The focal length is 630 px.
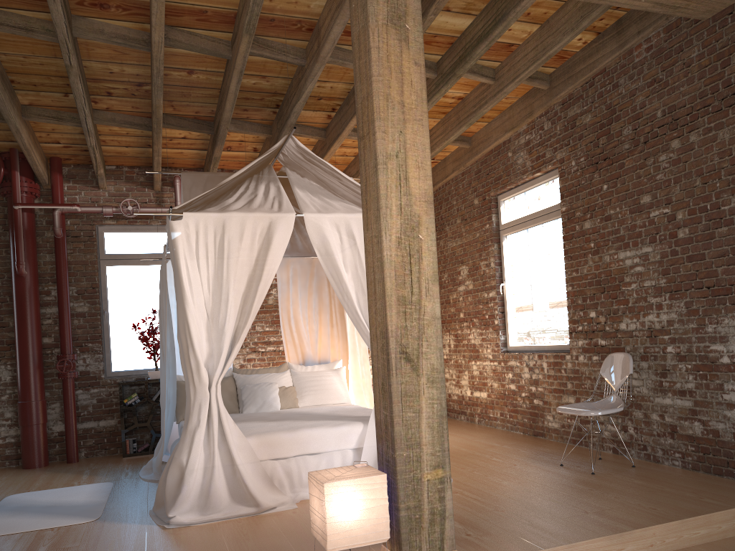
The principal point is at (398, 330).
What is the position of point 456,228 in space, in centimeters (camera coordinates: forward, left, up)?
(810, -72, 130)

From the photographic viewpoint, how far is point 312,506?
311 centimetres

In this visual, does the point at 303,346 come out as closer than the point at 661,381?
No

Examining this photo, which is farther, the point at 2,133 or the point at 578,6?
the point at 2,133

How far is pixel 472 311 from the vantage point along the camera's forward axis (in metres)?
7.80

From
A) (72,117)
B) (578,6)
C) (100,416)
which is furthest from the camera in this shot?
(100,416)

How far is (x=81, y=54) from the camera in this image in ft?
16.2

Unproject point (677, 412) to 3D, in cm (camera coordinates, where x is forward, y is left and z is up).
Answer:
(481, -212, -63)

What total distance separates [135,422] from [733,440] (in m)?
5.97

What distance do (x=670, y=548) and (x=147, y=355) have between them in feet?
20.1

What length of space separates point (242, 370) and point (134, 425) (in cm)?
158

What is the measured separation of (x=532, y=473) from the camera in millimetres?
4996

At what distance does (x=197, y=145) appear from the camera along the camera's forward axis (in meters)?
7.01

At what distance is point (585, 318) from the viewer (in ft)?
19.0

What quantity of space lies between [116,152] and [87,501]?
3939 millimetres

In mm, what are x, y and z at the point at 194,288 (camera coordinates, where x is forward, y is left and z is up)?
(4360, 1407, 286)

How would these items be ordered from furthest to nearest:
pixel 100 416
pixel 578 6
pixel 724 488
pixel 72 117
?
pixel 100 416 > pixel 72 117 > pixel 578 6 > pixel 724 488

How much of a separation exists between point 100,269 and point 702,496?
6688 mm

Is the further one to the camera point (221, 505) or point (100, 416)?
point (100, 416)

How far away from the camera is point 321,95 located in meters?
6.01

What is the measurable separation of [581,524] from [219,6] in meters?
4.20

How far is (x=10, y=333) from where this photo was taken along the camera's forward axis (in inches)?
275

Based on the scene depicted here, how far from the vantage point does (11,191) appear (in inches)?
262
